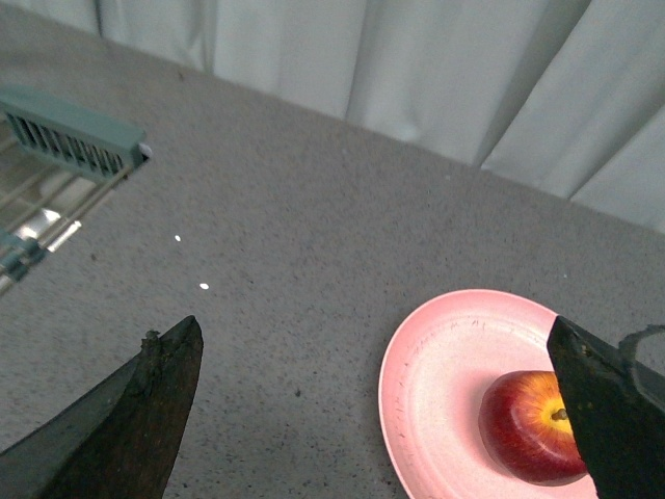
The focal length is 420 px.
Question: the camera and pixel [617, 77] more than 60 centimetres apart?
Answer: no

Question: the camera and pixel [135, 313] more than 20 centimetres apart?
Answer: yes

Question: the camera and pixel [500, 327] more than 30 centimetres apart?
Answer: yes

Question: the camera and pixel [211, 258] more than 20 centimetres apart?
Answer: yes

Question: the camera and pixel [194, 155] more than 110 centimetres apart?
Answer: no

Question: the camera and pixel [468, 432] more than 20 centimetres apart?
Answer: yes

